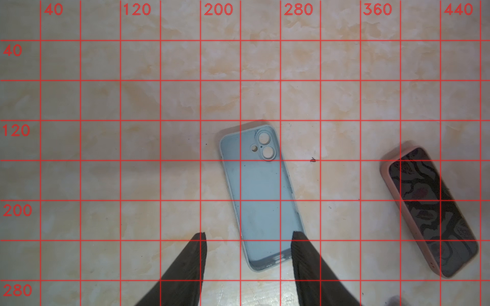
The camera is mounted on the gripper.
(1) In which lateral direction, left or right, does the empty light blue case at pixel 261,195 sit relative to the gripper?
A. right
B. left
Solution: A.
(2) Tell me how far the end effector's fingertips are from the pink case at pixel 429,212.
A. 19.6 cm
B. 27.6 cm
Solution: B.
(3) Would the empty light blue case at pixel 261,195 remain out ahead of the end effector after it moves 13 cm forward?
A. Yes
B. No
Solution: B.
